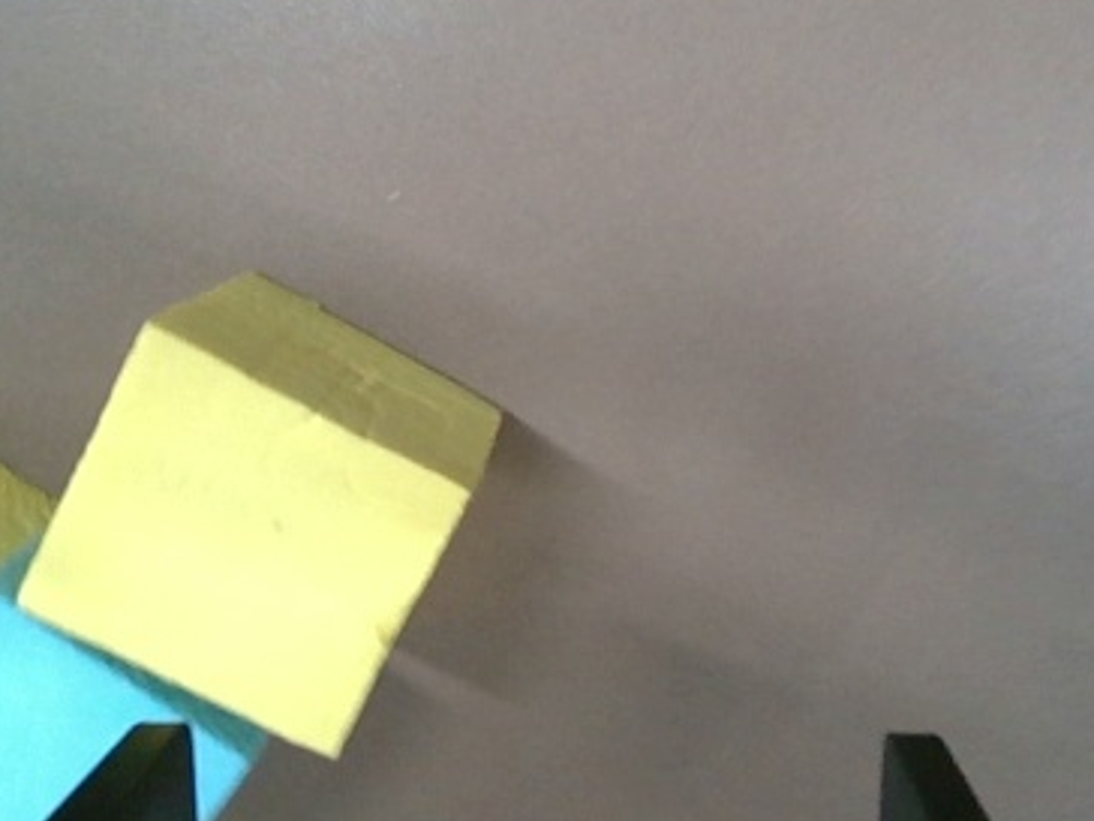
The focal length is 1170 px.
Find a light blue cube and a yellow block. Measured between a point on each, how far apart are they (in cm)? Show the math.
Light blue cube: pixel (13, 708), depth ≈ 21.0 cm
Yellow block: pixel (275, 482), depth ≈ 20.1 cm
Gap in the image plane ≈ 6.6 cm
Depth gap = 21.0 - 20.1 = 0.9 cm
Total distance = √(gap in the image plane² + depth gap²) = √(6.6² + 0.9²) = 6.7 cm
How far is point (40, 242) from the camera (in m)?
0.25
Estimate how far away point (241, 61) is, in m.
0.24
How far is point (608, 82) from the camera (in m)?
0.24
